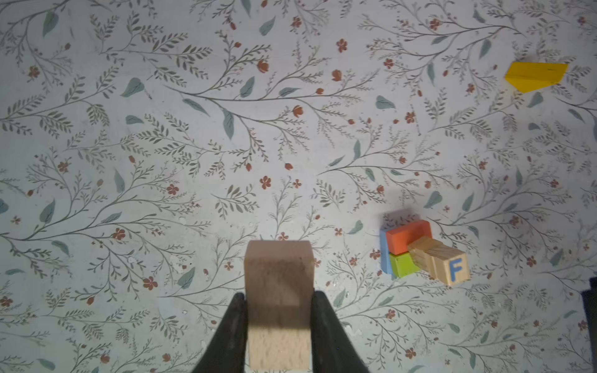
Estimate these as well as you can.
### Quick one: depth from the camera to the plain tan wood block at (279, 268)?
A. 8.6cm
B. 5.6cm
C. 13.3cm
A. 8.6cm

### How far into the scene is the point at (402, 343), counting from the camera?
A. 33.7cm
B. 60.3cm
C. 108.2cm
A. 33.7cm

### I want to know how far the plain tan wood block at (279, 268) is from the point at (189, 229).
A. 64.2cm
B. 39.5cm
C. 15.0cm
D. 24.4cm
D. 24.4cm

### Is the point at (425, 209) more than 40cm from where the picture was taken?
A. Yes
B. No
B. No

